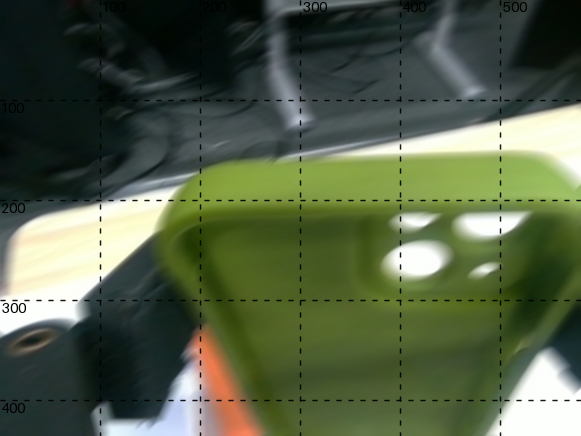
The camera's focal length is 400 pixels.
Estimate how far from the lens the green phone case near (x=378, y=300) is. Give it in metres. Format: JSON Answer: {"estimate_m": 0.083}
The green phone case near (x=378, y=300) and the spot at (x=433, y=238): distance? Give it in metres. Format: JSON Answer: {"estimate_m": 0.019}
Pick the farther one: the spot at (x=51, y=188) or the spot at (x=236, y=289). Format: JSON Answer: {"estimate": "spot at (x=51, y=188)"}
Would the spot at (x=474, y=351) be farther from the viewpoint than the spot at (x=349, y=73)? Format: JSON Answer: {"estimate": false}
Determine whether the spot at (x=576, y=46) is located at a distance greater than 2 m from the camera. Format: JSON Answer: {"estimate": false}
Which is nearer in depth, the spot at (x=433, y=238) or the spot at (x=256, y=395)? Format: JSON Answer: {"estimate": "spot at (x=433, y=238)"}
